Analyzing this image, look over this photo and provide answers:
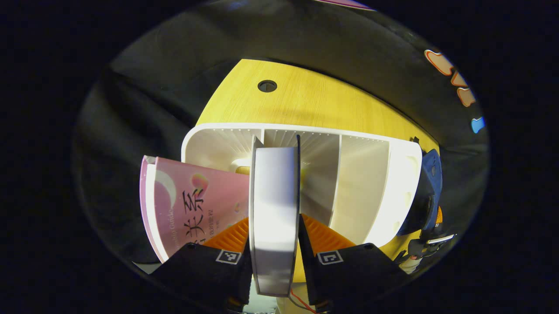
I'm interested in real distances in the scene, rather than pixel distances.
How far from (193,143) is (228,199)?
83mm

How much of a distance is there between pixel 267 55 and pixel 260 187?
1.365ft

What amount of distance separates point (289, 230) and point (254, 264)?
0.137 feet

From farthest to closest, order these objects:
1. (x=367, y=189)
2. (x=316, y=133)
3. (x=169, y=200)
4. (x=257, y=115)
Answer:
(x=257, y=115), (x=367, y=189), (x=316, y=133), (x=169, y=200)

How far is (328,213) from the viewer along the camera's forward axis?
0.486 ft

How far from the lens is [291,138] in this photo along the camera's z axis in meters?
0.14

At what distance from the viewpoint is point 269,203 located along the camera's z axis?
0.08 meters

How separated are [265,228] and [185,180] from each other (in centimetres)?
7.0

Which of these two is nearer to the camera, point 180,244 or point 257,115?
point 180,244

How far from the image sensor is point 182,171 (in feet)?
0.28

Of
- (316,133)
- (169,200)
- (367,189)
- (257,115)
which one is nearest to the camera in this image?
(169,200)

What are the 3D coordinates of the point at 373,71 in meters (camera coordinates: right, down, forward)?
(0.249, -0.269, 0.232)

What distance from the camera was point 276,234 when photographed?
7.5 centimetres

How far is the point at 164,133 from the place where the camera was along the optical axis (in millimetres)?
423

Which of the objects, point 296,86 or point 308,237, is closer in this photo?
point 308,237

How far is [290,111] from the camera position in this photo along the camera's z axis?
309 millimetres

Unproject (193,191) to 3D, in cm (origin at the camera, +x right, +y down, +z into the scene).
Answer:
(-7.1, 2.9, 9.6)

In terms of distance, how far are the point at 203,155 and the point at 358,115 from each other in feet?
1.29

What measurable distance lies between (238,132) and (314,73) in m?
0.36

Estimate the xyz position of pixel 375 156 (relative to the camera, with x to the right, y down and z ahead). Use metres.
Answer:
(0.145, -0.006, 0.177)

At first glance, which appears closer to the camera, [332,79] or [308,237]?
[308,237]

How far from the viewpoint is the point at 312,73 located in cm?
32.8

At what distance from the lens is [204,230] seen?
0.351ft
